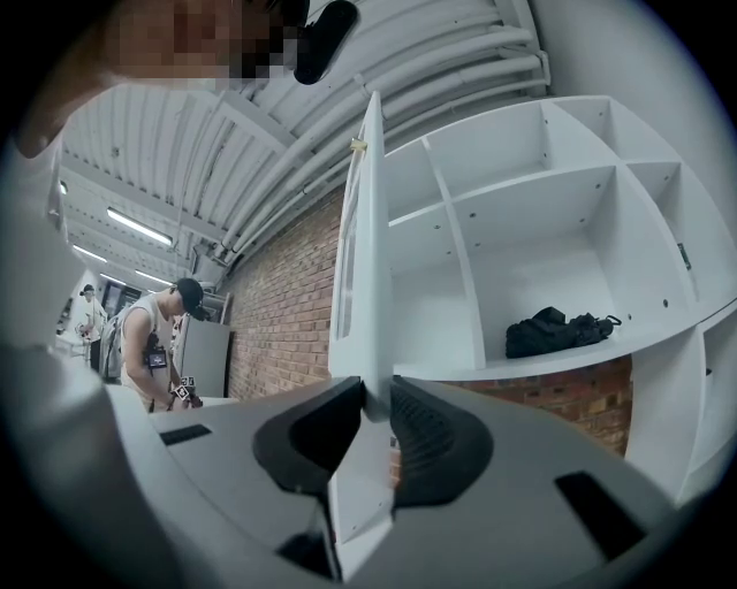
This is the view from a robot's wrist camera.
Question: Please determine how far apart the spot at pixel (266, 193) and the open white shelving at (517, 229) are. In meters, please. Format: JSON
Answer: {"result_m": 2.171}

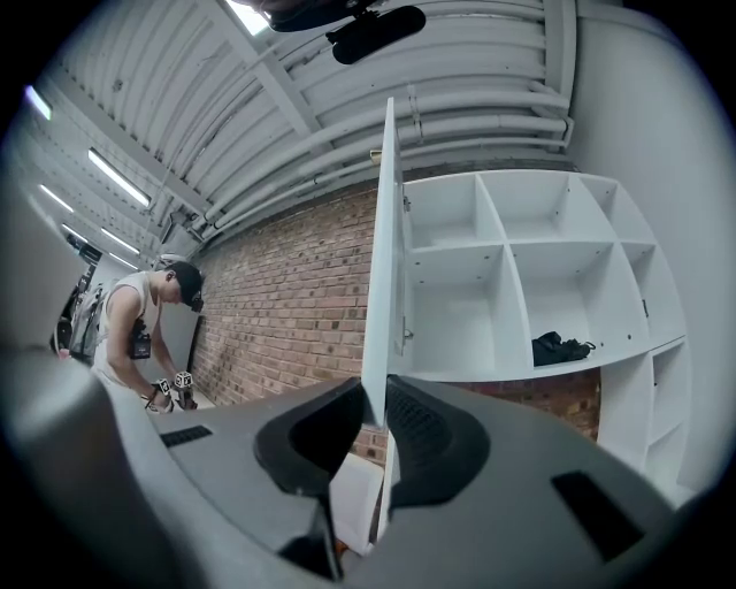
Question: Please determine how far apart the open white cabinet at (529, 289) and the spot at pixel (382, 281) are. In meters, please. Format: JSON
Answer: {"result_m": 0.680}

